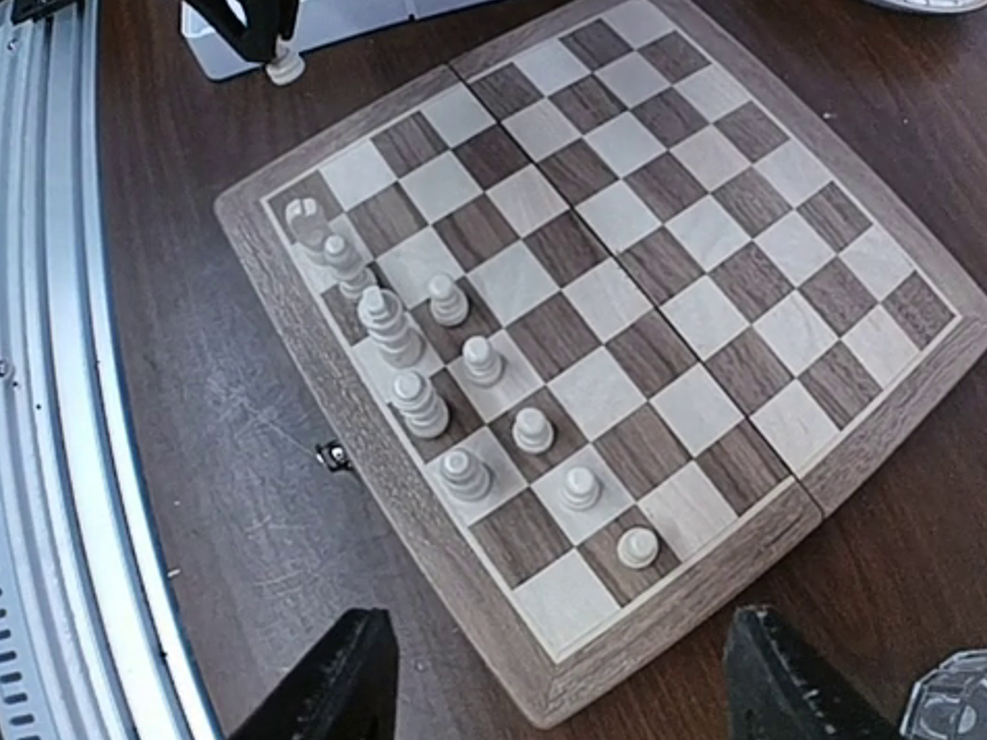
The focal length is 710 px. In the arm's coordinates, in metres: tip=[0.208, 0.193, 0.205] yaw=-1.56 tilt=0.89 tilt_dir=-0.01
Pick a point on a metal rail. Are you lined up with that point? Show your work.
Metal rail: pixel (42, 405)
Going straight down, the gripper lands at: (549, 625)
Gap right in the image ≈ -0.266 m
Gap up in the image ≈ 0.086 m
Image right, in the arm's axes = (cos(yaw), sin(yaw)) = (cos(-1.56), sin(-1.56)) = (0.011, -1.000)
Image up, in the arm's axes = (-sin(yaw), cos(yaw)) = (1.000, 0.011)
Move = gap right * image right + gap up * image up = -0.266 * (0.011, -1.000) + 0.086 * (1.000, 0.011) = (0.083, 0.267) m
Goal = tip + move = (0.208, 0.193) + (0.083, 0.267) = (0.291, 0.460) m
Length of the move = sqrt(0.083^2 + 0.267^2) = 0.280 m
Lined up (within 0.02 m)? 0.280 >= 0.02, so no
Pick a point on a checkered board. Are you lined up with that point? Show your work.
Checkered board: pixel (708, 258)
Going straight down, the gripper lands at: (549, 625)
Gap right in the image ≈ 0.074 m
Gap up in the image ≈ 0.154 m
Image right, in the arm's axes = (cos(yaw), sin(yaw)) = (cos(-1.56), sin(-1.56)) = (0.011, -1.000)
Image up, in the arm's axes = (-sin(yaw), cos(yaw)) = (1.000, 0.011)
Move = gap right * image right + gap up * image up = 0.074 * (0.011, -1.000) + 0.154 * (1.000, 0.011) = (0.155, -0.072) m
Goal = tip + move = (0.208, 0.193) + (0.155, -0.072) = (0.363, 0.121) m
Length of the move = sqrt(0.155^2 + (-0.072)^2) = 0.171 m
Lined up (within 0.02 m)? 0.171 >= 0.02, so no
